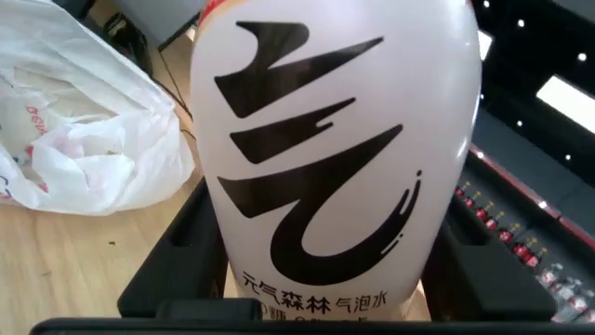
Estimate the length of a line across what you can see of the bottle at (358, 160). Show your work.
True size: about 6.1 cm
Opposite edges: (201, 160), (464, 160)
Size in the image = 464 - 201 = 263 px
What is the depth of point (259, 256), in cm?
7.5
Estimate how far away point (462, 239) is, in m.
0.08
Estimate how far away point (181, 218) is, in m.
0.09
